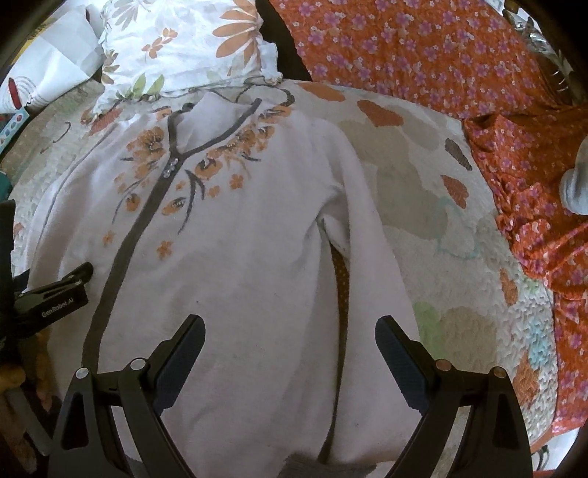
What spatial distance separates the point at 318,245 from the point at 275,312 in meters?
0.065

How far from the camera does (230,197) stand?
210mm

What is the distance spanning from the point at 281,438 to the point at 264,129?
0.326 meters

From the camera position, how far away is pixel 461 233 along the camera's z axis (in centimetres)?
24.2

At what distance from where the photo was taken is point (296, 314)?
0.540 ft

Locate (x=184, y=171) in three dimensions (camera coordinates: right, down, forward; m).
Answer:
(-0.122, -0.094, 0.228)

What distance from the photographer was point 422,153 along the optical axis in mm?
294

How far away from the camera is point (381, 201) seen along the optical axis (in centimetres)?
24.4

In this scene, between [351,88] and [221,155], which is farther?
[351,88]

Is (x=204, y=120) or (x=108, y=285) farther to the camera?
(x=204, y=120)

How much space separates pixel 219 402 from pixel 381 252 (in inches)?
6.95

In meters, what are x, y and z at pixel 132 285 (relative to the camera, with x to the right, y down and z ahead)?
(-0.142, 0.029, 0.166)

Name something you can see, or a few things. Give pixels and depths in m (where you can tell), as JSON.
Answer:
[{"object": "quilted bedspread", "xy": [441, 220], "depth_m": 0.246}, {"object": "floral pillow", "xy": [191, 44]}]

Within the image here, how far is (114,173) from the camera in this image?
229mm

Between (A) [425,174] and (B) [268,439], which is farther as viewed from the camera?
(A) [425,174]

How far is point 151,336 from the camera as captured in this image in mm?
149

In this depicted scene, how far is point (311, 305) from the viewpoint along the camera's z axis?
0.550ft

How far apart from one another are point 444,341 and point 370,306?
4.30 inches
